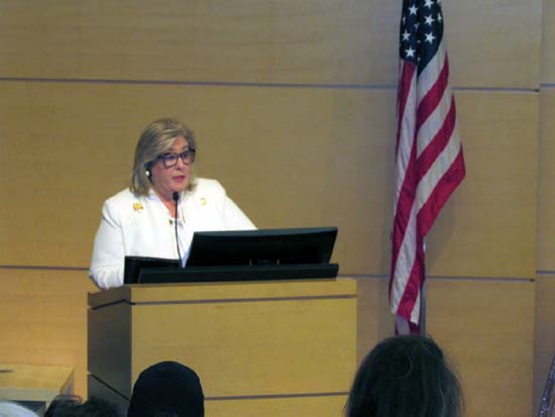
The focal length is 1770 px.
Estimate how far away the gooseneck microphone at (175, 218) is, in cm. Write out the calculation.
Edges: (176, 191), (179, 263)
True size parallel to the image plane ≈ 27.2 cm
Size in the image = sqrt((179 - 176)^2 + (263 - 191)^2) = 72 px
Depth = focal length * true size / size in the image = 1770 * 27.2 / 72 = 668.7 cm
